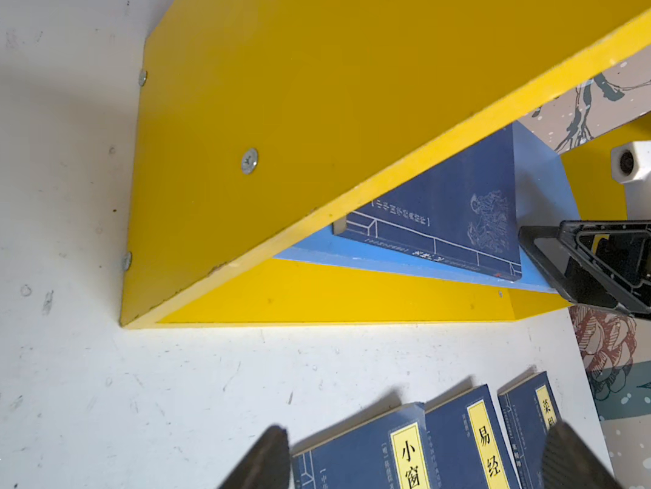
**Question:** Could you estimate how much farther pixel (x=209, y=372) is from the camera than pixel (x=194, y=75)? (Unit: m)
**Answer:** 0.046

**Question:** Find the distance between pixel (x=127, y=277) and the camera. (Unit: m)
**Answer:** 0.278

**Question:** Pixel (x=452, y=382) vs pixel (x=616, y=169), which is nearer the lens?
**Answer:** pixel (x=616, y=169)

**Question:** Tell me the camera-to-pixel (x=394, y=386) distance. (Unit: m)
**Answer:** 0.397

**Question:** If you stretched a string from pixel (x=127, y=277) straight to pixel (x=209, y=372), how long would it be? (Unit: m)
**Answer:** 0.075

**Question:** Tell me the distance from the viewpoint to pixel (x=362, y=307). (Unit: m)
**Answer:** 0.384

